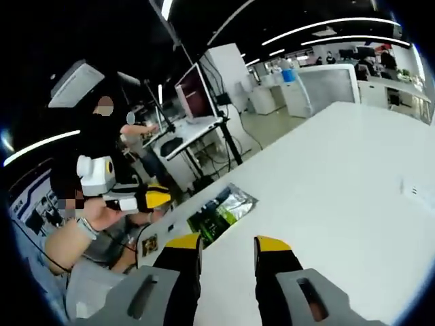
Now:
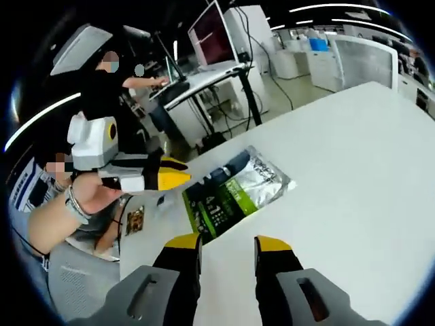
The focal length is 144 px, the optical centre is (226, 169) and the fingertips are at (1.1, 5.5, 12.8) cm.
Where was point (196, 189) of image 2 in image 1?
[197, 216]
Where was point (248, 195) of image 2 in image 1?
[231, 213]
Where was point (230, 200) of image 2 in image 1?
[221, 218]
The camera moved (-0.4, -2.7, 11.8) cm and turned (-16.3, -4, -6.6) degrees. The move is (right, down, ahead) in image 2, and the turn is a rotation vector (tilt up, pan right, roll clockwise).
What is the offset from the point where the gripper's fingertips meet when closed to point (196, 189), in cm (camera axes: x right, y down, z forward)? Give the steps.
Match in image 1: (197, 216)
Lens distortion: too large to triangulate
Estimated depth ≈ 24.9 cm
Right of the camera = (x - centre x) · depth / focal length = (196 - 226) · 24.9 / 144 = -5.2 cm
Down from the camera = (y - centre y) · depth / focal length = (189 - 169) · 24.9 / 144 = 3.5 cm
Offset = (right, down, depth) - fingertips = (-5.2, 3.5, 24.9) - (1.1, 5.5, 12.8) = (-6.3, -2.0, 12.1) cm
Is that point where the fingertips would close? no
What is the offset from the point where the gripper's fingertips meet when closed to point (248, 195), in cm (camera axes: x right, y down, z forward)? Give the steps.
Match in image 1: (231, 213)
Lens distortion: too large to triangulate
Estimated depth ≈ 20.3 cm
Right of the camera = (x - centre x) · depth / focal length = (248 - 226) · 20.3 / 144 = 3.1 cm
Down from the camera = (y - centre y) · depth / focal length = (195 - 169) · 20.3 / 144 = 3.7 cm
Offset = (right, down, depth) - fingertips = (3.1, 3.7, 20.3) - (1.1, 5.5, 12.8) = (2.0, -1.8, 7.5) cm
Is that point where the fingertips would close? no
